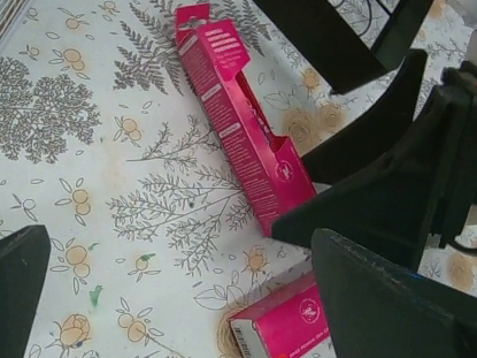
Q1. right of the claw: the black dish rack at (x=348, y=36)? True or false?
A1. True.

Q2. depth from camera for the pink box at (x=277, y=329)
(in inches) Number only.
A2. 11.2

Q3. does the gripper need to shift left to line up with the pink box at (x=277, y=329)
True or false?
A3. False.

